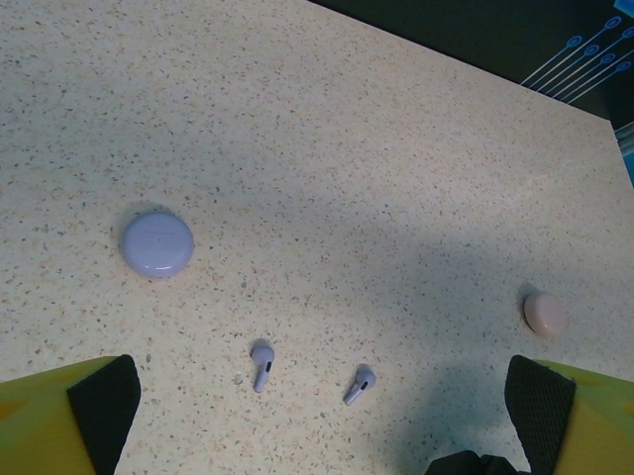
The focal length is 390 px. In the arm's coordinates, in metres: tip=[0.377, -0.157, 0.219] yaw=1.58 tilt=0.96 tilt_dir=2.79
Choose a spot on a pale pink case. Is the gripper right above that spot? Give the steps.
Pale pink case: at (544, 313)
Going straight down, the gripper lands at: (190, 391)
Gap right in the picture ~ 0.353 m
Gap up in the picture ~ 0.082 m
Picture right, in the arm's axes = (cos(yaw), sin(yaw)) = (cos(1.58), sin(1.58)) = (-0.009, 1.000)
Picture up, in the arm's axes = (-sin(yaw), cos(yaw)) = (-1.000, -0.009)
Move = gap right * picture right + gap up * picture up = 0.353 * (-0.009, 1.000) + 0.082 * (-1.000, -0.009) = (-0.085, 0.352) m
New position = tip + move = (0.377, -0.157) + (-0.085, 0.352) = (0.292, 0.195) m
Length of the move = sqrt((-0.085)**2 + 0.352**2) = 0.362 m
Lined up (within 0.02 m)? 0.362 >= 0.02, so no
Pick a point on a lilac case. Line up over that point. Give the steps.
Lilac case: at (157, 243)
Going straight down, the gripper lands at: (190, 391)
Gap right in the picture ~ -0.038 m
Gap up in the picture ~ 0.096 m
Picture right, in the arm's axes = (cos(yaw), sin(yaw)) = (cos(1.58), sin(1.58)) = (-0.009, 1.000)
Picture up, in the arm's axes = (-sin(yaw), cos(yaw)) = (-1.000, -0.009)
Move = gap right * picture right + gap up * picture up = -0.038 * (-0.009, 1.000) + 0.096 * (-1.000, -0.009) = (-0.096, -0.039) m
New position = tip + move = (0.377, -0.157) + (-0.096, -0.039) = (0.281, -0.196) m
Length of the move = sqrt((-0.096)**2 + (-0.039)**2) = 0.104 m
Lined up before moving (within 0.02 m)? 0.104 >= 0.02, so no
